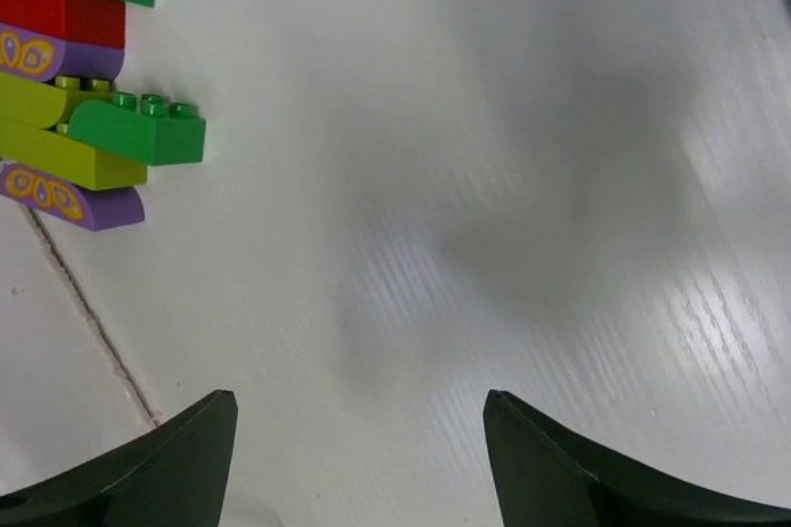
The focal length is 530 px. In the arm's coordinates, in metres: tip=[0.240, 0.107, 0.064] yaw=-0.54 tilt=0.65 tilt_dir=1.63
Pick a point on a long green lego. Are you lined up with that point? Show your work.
Long green lego: pixel (158, 131)
Going straight down, the gripper lands at: (437, 318)
Gap right in the image ≈ -0.110 m
Gap up in the image ≈ 0.074 m
Image right, in the arm's axes = (cos(yaw), sin(yaw)) = (cos(-0.54), sin(-0.54)) = (0.858, -0.514)
Image up, in the arm's axes = (-sin(yaw), cos(yaw)) = (0.514, 0.858)
Move = gap right × image right + gap up × image up = -0.110 × (0.858, -0.514) + 0.074 × (0.514, 0.858) = (-0.056, 0.120) m
New position = tip + move = (0.240, 0.107) + (-0.056, 0.120) = (0.184, 0.227) m
Length of the move = √((-0.056)² + 0.120²) = 0.132 m
Lined up (within 0.02 m)? 0.132 ≥ 0.02, so no
